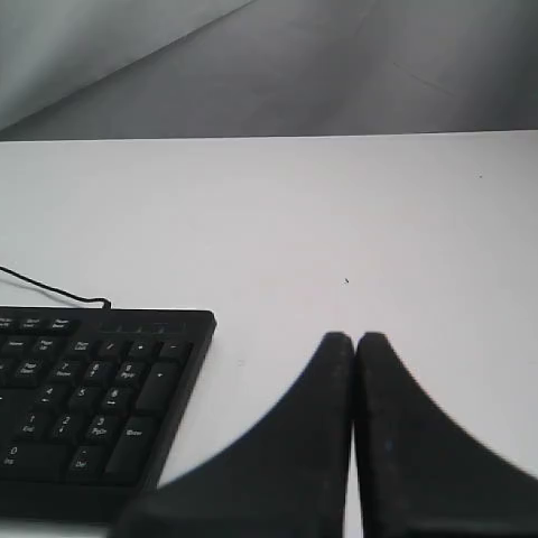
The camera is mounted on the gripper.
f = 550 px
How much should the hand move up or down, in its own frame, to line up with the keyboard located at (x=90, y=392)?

It's 4.6 in down in the gripper's frame.

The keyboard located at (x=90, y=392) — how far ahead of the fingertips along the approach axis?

About 6.7 in, forward only.

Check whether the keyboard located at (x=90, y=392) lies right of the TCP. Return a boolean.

False

